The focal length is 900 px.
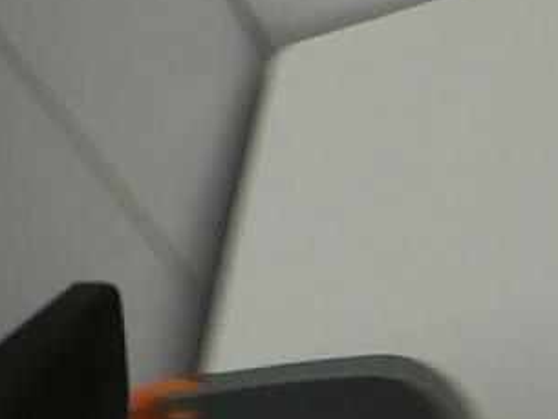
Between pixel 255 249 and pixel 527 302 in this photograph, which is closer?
pixel 527 302

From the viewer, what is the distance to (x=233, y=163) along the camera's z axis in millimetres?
843

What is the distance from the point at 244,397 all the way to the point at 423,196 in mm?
361

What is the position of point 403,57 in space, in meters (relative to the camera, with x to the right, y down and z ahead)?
(0.122, -0.150, 0.874)

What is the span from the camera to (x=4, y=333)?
0.54 m

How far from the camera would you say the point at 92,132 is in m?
0.66

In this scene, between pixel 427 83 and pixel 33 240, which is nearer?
pixel 33 240

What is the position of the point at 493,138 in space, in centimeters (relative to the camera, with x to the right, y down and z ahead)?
(17.4, -5.7, 72.1)

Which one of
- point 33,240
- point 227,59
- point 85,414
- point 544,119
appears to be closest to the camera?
point 85,414

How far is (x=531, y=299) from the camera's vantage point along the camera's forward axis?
23.02 inches

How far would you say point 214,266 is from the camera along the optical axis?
0.78 meters

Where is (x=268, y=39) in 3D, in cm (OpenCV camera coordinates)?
(-1.2, -16.9, 89.0)

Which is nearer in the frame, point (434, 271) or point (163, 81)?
point (434, 271)

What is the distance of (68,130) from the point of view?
0.63 meters

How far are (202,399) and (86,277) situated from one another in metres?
0.26

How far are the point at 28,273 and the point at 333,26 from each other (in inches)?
17.42

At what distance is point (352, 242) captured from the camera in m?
0.70

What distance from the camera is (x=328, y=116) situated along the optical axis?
85.1cm

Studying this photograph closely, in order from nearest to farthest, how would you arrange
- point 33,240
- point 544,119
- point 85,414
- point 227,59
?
point 85,414 → point 33,240 → point 544,119 → point 227,59

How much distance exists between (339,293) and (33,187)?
22.6 centimetres

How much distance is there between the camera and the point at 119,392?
12.2cm

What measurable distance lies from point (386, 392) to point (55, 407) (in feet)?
0.84

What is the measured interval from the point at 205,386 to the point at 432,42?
1.872ft
